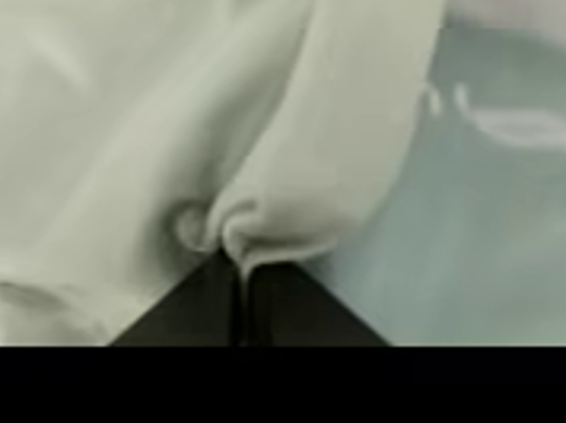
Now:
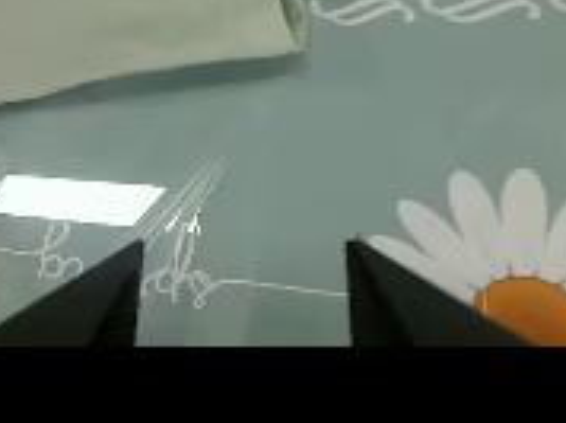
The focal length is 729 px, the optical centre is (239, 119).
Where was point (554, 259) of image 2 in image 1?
out of view
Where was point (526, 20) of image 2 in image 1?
out of view
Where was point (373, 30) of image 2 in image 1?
out of view
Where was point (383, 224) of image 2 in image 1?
out of view
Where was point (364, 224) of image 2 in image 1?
out of view
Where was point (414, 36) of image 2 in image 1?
out of view
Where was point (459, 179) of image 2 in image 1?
out of view
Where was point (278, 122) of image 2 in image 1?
out of view
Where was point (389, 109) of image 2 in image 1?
out of view
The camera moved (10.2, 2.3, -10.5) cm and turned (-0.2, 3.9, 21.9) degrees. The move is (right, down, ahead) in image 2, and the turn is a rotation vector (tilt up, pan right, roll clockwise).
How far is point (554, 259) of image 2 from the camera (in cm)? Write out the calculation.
Same point in image 1: out of view, so can't triangulate
Depth ≈ 24.4 cm
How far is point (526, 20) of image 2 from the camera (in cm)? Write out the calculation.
Same point in image 1: out of view, so can't triangulate
Depth ≈ 21.2 cm
